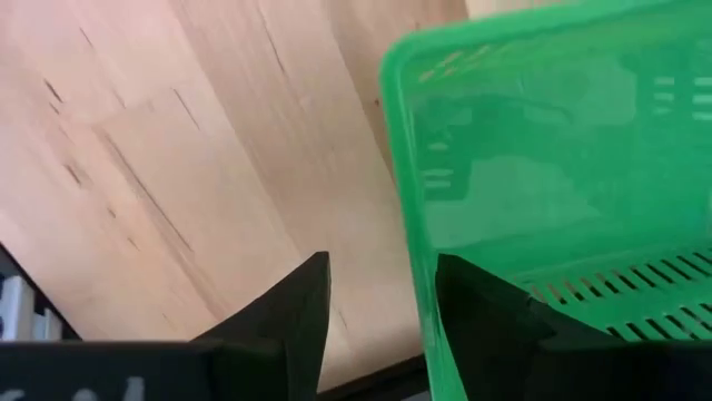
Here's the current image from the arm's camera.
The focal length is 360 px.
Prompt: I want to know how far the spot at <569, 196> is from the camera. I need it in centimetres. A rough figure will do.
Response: Depth: 14 centimetres.

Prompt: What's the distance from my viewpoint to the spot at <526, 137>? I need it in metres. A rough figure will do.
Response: Maybe 0.13 metres.

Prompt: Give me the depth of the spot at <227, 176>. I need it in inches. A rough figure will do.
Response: The camera is 5 inches from the spot at <227, 176>.

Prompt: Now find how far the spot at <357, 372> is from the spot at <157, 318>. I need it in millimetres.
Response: It's about 90 millimetres.

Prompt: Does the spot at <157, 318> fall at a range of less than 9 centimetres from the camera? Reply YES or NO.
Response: NO.

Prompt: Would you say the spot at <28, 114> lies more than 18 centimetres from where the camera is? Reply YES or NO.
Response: NO.

